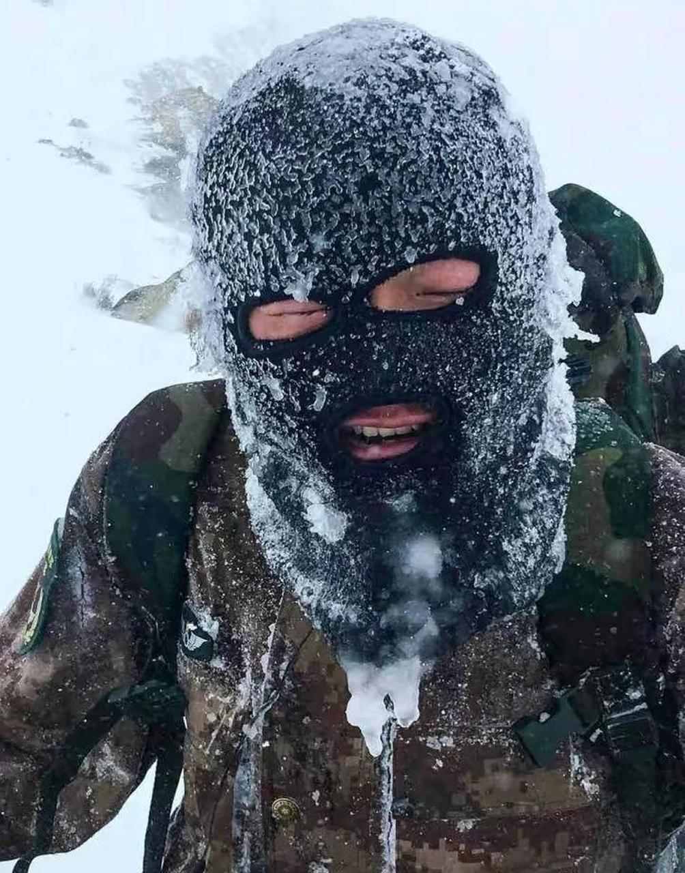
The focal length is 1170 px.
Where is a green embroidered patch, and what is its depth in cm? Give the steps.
Pixel: (42, 592)
Endpoints: (28, 651), (61, 518)
Apparent size = √((61 − 28)² + (651 − 518)²) = 137 px
True size ≈ 7.5 cm
Distance from the camera = focal length × true size ÷ apparent size = 1170 × 7.5 ÷ 137 = 64.1 cm
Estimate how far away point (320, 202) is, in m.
0.53
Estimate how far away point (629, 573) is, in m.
0.55
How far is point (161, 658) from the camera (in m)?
0.65
